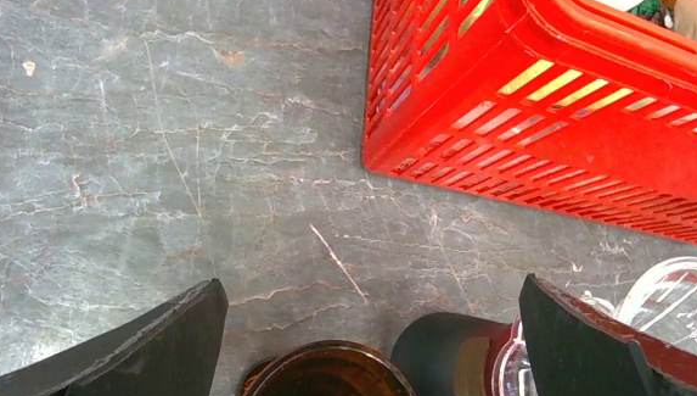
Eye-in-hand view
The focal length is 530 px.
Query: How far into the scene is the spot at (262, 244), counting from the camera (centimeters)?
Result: 35.8 centimeters.
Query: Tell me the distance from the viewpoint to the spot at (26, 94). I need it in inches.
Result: 13.1 inches.
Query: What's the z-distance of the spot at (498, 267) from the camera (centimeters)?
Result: 42.0 centimeters.
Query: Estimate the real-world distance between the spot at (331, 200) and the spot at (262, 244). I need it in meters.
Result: 0.061 meters.
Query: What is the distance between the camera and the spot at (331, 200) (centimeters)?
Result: 38.5 centimeters.
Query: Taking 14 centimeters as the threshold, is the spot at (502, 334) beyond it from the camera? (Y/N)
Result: Y.
